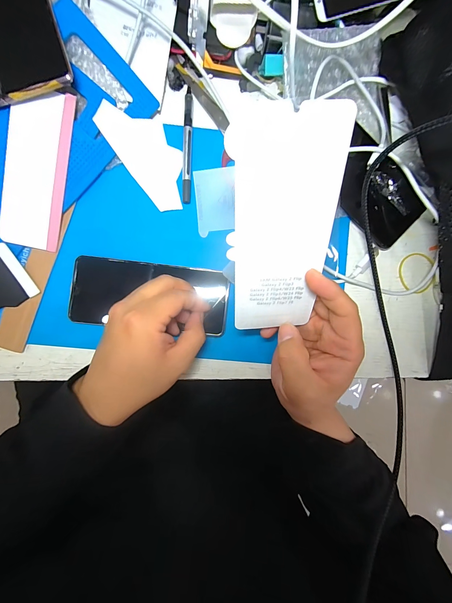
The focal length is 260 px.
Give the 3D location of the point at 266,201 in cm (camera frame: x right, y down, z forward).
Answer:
(2.6, -6.4, 16.5)

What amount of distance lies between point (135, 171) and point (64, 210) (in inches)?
3.35

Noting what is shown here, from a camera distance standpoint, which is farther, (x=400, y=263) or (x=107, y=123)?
(x=400, y=263)

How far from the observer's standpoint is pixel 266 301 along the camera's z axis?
0.21 m

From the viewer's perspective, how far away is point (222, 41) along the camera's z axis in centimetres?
27.5

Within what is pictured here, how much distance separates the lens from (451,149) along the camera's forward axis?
0.738 feet

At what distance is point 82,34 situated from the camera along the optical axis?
245 millimetres

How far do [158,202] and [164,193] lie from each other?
12 millimetres

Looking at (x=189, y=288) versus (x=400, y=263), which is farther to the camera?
(x=400, y=263)

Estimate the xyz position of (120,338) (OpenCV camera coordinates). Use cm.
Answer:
(-8.2, 2.9, 20.3)

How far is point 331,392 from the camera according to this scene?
20.7 cm

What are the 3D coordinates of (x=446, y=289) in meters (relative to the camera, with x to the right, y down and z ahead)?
(0.223, -0.012, 0.264)

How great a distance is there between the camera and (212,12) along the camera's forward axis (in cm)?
26.6

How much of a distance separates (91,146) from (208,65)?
0.15m

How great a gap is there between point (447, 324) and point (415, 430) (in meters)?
1.15

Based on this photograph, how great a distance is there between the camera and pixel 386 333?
0.962 ft

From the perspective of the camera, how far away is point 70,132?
26.0 centimetres

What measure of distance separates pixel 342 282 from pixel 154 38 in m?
0.32

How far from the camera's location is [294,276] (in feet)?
0.64

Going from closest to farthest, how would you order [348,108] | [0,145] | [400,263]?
[348,108]
[0,145]
[400,263]

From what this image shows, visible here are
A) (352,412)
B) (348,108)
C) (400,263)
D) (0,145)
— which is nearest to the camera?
(348,108)

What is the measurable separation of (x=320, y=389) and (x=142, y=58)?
1.205 ft

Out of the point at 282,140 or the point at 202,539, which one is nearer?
the point at 282,140
